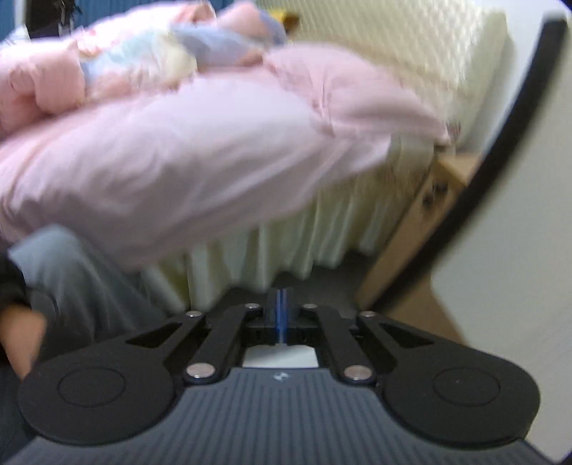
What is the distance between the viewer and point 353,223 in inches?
28.92

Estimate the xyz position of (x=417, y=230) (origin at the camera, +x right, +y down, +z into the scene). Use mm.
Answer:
(330, 0, 576)

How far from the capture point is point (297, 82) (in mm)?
659

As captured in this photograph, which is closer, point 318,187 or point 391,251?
point 318,187

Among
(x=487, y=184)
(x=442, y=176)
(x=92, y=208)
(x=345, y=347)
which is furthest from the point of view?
(x=442, y=176)

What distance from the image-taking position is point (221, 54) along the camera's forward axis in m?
0.717

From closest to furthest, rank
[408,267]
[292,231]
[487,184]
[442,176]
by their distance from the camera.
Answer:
[487,184], [408,267], [442,176], [292,231]

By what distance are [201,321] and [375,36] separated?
1122 mm

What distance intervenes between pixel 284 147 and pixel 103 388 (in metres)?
0.483

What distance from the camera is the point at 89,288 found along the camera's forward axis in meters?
0.306

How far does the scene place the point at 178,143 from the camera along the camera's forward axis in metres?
0.406

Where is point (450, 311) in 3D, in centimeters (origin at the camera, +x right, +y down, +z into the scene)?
(17.4, 8.1, 22.0)

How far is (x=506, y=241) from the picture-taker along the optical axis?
0.165 meters

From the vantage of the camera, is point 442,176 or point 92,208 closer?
point 92,208

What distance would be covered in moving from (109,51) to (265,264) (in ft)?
2.703

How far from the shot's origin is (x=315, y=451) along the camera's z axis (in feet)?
0.106

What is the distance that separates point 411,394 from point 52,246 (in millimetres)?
387

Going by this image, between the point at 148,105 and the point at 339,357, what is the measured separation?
57.5 cm

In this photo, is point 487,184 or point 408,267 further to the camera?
point 408,267

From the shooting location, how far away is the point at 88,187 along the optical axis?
34.8cm

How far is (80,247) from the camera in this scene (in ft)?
1.006

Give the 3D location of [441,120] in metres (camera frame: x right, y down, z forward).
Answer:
(0.486, -0.329, 0.643)

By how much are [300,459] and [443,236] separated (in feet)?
0.805
